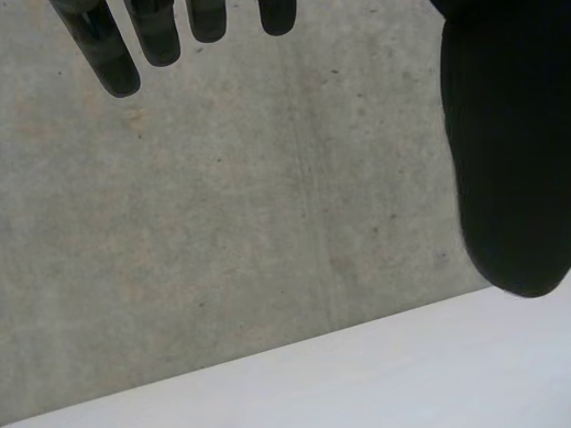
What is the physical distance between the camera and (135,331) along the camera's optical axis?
665 millimetres

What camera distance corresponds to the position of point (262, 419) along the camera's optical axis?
0.534 metres

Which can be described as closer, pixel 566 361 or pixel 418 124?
pixel 566 361

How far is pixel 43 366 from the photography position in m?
0.643

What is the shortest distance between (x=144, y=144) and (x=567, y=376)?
618 mm

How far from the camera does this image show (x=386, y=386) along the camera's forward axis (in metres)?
0.537

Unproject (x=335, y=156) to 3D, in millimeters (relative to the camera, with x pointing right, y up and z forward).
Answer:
(81, 94, 705)

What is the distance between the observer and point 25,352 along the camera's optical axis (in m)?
0.636

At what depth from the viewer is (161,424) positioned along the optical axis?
0.562 metres

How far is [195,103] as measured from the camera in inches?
25.69

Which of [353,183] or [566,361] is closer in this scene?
[566,361]

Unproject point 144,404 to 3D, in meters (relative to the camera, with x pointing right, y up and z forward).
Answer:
(-0.196, -0.266, 0.613)

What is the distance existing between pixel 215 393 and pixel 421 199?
1.483 feet

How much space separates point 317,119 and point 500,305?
0.421 meters

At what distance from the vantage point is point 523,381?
19.03 inches

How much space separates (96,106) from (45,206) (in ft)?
0.530

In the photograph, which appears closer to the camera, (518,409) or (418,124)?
(518,409)

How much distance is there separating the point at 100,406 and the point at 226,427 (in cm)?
21.3

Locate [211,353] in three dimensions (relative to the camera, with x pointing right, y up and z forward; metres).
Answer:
(-0.116, -0.220, 0.690)

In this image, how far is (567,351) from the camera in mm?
524

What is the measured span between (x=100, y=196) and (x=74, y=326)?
0.196m
